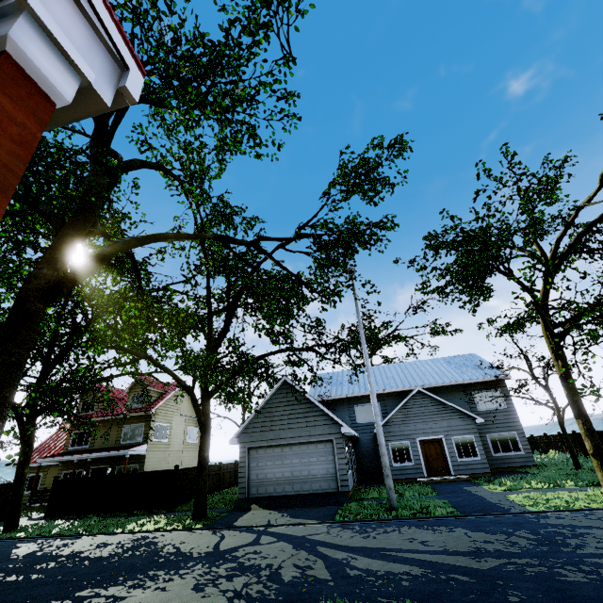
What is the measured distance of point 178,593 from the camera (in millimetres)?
6211

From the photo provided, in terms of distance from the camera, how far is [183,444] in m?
28.4

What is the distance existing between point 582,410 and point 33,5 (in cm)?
1696

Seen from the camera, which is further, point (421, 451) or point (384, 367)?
point (384, 367)

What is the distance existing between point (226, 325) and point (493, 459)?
67.2ft

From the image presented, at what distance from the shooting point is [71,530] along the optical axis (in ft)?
45.5

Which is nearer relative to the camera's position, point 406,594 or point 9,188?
point 9,188

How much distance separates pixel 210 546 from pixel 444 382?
19775mm

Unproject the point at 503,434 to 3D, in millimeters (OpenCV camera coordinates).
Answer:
(14422, 9514, 21516)

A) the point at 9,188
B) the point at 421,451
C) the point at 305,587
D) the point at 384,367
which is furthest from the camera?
the point at 384,367

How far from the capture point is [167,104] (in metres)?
9.16

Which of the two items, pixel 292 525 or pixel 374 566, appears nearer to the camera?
pixel 374 566

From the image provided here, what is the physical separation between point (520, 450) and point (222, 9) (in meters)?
29.1

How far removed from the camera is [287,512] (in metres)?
13.6

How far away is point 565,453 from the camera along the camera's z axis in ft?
87.1

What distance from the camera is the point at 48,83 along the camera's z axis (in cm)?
79

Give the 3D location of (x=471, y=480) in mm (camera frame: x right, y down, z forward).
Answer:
(9748, 10288, 17281)

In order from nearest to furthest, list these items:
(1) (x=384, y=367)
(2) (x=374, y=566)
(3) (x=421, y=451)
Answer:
(2) (x=374, y=566) → (3) (x=421, y=451) → (1) (x=384, y=367)

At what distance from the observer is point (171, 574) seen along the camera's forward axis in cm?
733

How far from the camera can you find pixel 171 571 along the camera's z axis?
7.52 meters

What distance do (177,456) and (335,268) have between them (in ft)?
76.7

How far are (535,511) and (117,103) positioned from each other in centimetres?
1468

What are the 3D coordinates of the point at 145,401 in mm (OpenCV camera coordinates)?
(-11984, 7712, 23172)
